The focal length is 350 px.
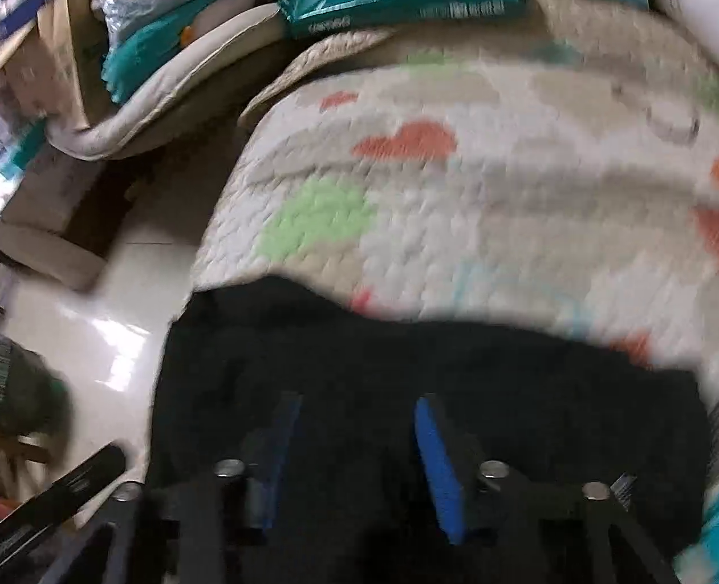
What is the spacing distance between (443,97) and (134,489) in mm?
384

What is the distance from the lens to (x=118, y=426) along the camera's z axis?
661 millimetres

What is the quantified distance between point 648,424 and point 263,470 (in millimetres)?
199

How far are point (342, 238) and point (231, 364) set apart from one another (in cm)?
12.3

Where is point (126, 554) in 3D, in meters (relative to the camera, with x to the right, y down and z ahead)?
(-0.047, 0.051, 0.043)

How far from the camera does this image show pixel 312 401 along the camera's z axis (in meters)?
0.197

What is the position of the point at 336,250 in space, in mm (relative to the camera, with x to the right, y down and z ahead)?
(-17, -31, 262)

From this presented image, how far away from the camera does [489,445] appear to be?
16.1 cm

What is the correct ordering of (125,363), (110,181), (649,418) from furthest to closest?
(110,181) > (125,363) > (649,418)

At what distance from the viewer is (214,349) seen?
22.8 cm

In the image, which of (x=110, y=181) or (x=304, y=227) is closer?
(x=304, y=227)

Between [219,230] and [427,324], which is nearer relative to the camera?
[427,324]

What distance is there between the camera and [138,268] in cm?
88.0

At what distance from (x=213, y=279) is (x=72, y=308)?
1067 mm

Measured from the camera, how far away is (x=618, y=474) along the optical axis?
13.0cm

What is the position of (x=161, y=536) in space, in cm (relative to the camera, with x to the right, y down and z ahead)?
(-4.7, 5.7, 5.8)

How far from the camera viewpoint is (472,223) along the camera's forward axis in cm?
24.3

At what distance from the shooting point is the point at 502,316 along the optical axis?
0.698 ft

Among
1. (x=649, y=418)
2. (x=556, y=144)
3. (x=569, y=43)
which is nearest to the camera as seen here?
(x=649, y=418)

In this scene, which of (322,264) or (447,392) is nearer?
(447,392)

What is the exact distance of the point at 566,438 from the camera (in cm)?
15.1

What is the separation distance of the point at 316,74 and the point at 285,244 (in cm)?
28.0

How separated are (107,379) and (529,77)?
1.069 m
